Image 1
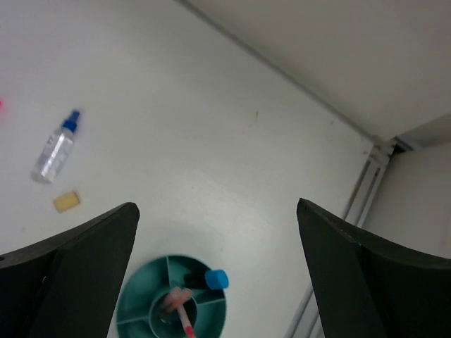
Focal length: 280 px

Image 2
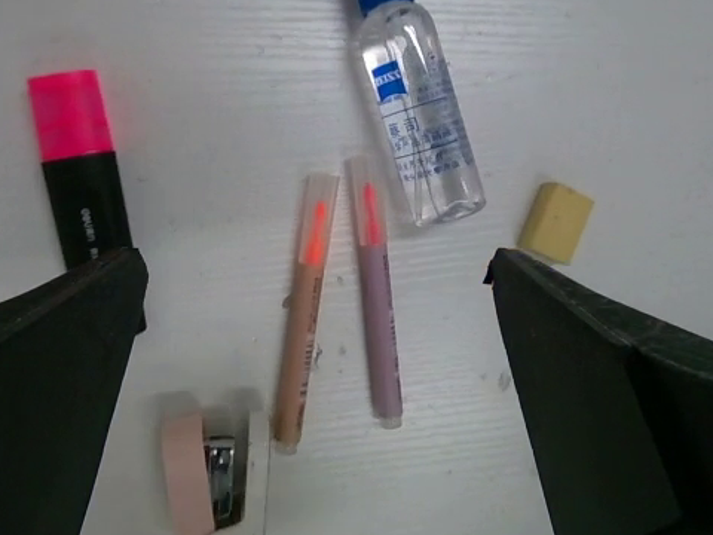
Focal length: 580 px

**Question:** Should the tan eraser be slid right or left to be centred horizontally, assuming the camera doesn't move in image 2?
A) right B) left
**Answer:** B

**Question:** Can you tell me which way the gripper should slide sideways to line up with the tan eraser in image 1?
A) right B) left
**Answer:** B

